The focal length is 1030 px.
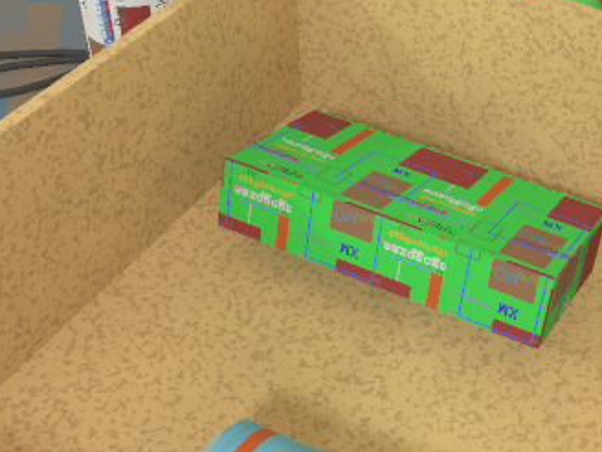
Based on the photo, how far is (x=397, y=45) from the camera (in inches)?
22.62

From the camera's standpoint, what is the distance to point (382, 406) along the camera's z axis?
1.541ft

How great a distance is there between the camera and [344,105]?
24.65 inches

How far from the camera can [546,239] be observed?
0.472m

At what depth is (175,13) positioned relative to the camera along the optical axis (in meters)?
0.504
